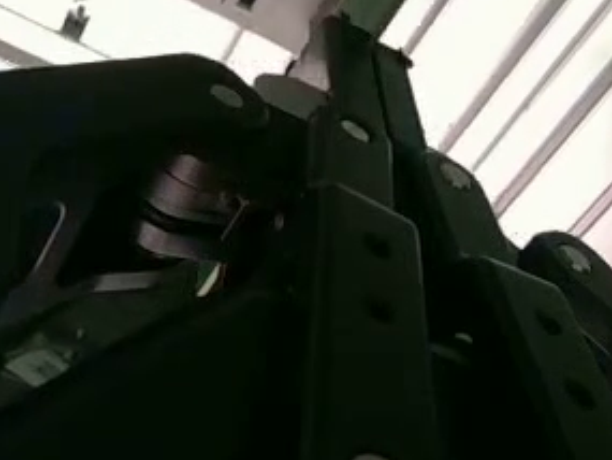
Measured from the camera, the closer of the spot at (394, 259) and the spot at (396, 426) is the spot at (396, 426).
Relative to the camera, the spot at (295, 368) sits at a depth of 79mm.
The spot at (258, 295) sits 90mm from the camera.
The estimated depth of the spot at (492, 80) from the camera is 346mm.
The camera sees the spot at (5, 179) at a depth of 83mm.
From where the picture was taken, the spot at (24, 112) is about 92mm away.
